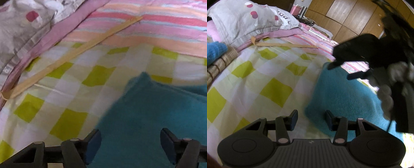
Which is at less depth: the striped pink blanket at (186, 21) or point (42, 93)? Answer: Point (42, 93).
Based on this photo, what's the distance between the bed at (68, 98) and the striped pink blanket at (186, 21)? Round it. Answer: 0.38 m.
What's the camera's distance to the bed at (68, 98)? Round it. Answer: 0.29 m.
